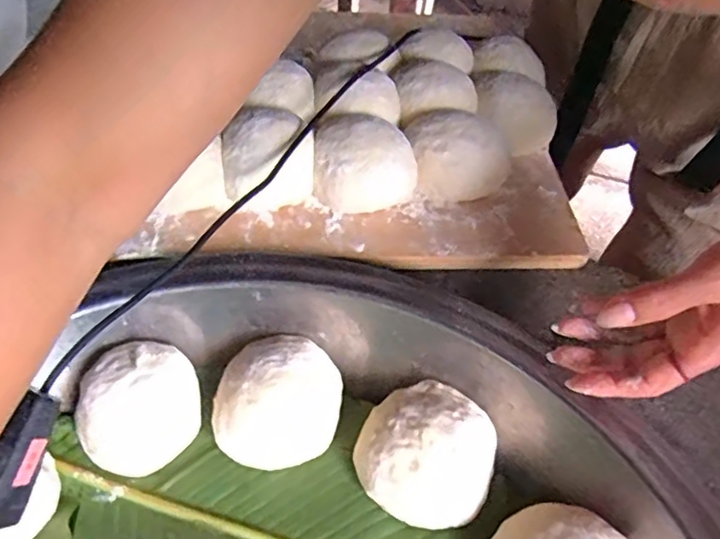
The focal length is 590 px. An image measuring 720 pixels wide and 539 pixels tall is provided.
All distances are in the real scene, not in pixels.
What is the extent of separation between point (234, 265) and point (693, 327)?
31.1 cm

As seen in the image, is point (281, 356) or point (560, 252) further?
point (560, 252)

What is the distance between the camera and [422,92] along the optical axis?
1.756 ft

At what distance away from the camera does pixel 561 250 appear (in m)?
0.490

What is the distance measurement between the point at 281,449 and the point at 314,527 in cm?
5.7

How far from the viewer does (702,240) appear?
1.893 feet

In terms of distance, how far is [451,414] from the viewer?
419 millimetres

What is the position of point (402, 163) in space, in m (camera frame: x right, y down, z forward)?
(0.035, -0.087, 0.485)

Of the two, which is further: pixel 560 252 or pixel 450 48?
pixel 450 48

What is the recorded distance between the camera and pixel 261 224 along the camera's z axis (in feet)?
1.617

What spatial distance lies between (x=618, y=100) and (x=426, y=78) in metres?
0.181

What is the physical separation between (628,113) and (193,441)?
47.6 cm

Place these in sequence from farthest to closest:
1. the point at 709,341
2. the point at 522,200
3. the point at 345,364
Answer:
the point at 522,200
the point at 345,364
the point at 709,341

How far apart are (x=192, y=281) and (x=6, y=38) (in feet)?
0.839

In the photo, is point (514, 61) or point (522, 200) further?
point (514, 61)

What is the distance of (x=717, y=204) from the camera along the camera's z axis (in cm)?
53.9

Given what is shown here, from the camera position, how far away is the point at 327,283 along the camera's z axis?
0.451 meters

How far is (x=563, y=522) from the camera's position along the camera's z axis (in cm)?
37.4

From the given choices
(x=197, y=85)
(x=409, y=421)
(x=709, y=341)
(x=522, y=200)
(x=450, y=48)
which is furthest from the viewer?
(x=450, y=48)

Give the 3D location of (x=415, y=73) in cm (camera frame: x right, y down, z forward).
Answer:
(5.2, -18.3, 55.0)

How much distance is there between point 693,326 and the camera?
338 mm

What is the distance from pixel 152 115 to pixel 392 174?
11.35 inches

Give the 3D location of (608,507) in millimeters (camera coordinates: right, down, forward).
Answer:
(165, 158, 391)
